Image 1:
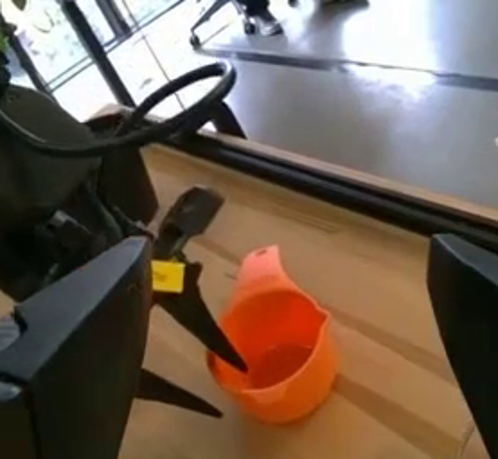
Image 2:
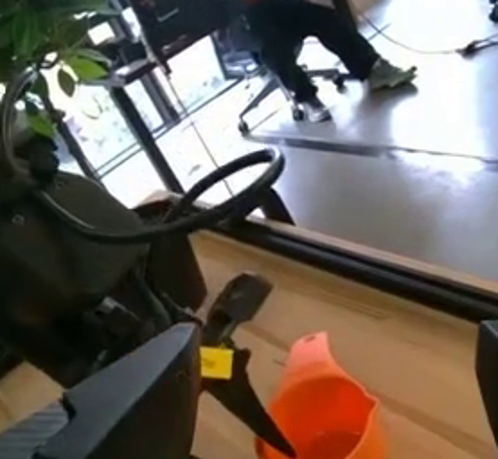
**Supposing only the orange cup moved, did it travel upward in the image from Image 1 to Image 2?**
No

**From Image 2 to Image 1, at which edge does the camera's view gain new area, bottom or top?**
Bottom

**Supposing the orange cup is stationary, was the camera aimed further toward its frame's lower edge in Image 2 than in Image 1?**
No

